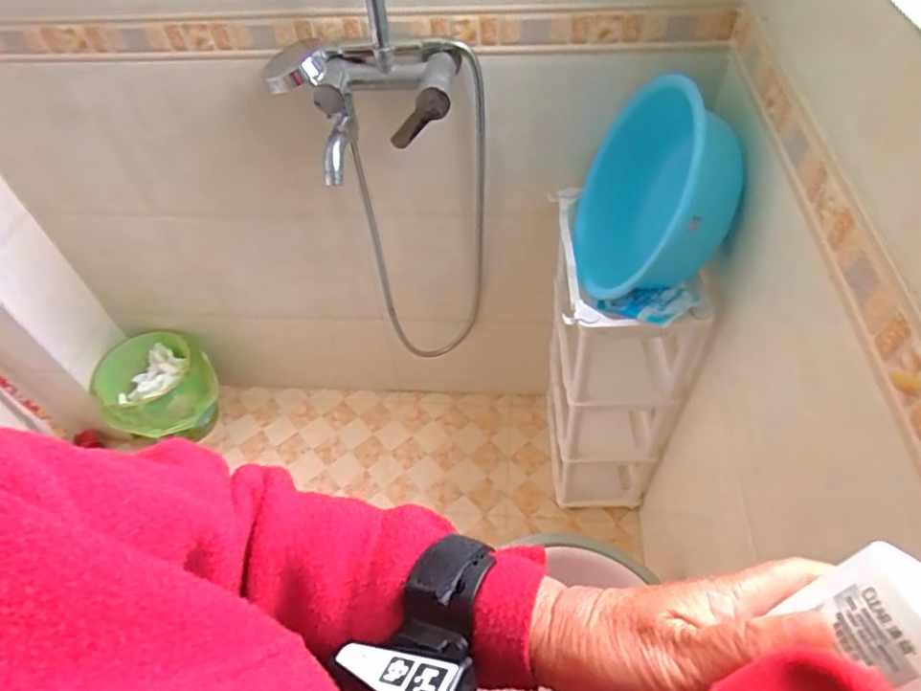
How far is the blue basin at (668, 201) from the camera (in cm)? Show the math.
Edges: (697, 84), (591, 297)
Real span ≈ 35.7 cm
Apparent span = √((697 − 591)² + (297 − 84)²) = 238 px
Focal length ≈ 580 px
Depth = focal length × real span ÷ apparent span = 580 × 35.7 ÷ 238 = 87.0 cm
